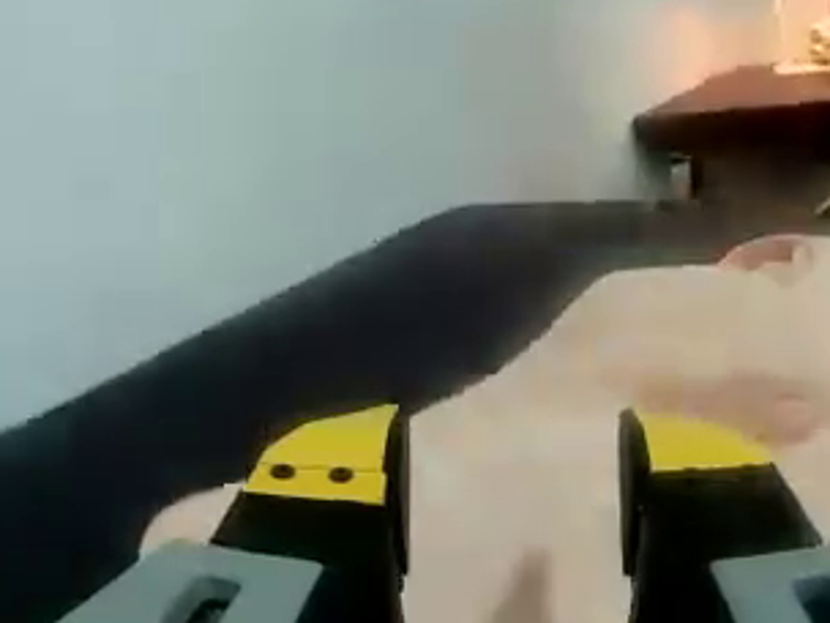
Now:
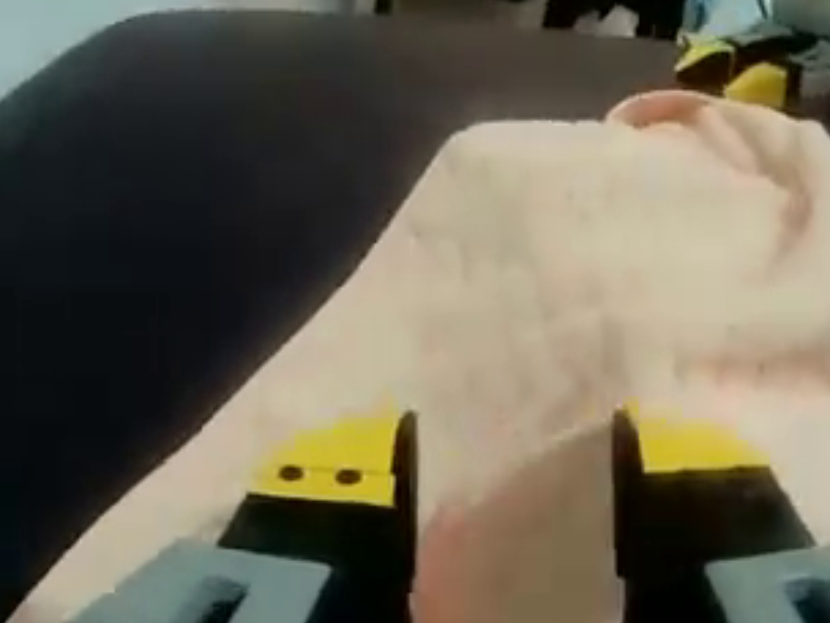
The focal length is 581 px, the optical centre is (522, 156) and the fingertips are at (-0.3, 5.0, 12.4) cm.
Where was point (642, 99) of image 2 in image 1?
[754, 244]
